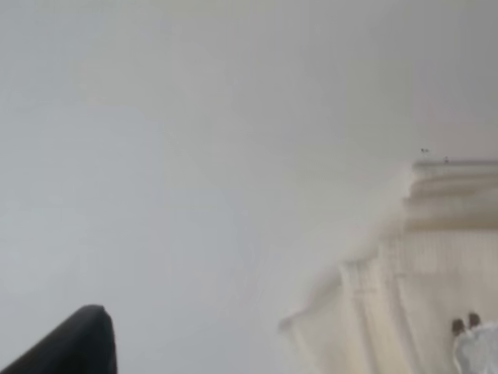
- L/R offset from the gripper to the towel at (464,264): 59mm to the right.
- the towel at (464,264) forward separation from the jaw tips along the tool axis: 86mm.
